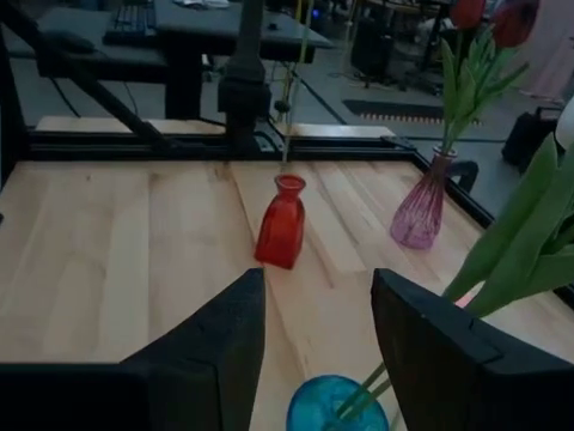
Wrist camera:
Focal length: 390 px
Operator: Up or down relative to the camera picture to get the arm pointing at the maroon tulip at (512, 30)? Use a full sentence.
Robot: In my own camera frame, to point at the maroon tulip at (512, 30) I have to go up.
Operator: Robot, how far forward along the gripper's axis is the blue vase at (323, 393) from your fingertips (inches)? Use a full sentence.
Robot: For the fingertips to be even with the blue vase at (323, 393), the arm must advance 4.2 inches.
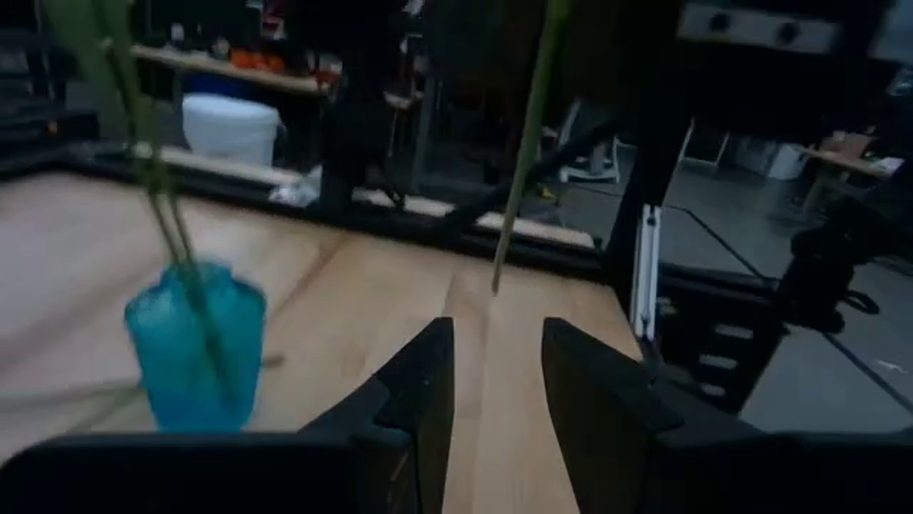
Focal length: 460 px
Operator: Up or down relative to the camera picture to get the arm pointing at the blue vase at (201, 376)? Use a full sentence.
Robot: In my own camera frame, to point at the blue vase at (201, 376) I have to go down.
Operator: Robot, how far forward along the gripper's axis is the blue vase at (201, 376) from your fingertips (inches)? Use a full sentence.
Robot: For the fingertips to be even with the blue vase at (201, 376), the arm must advance 4.8 inches.
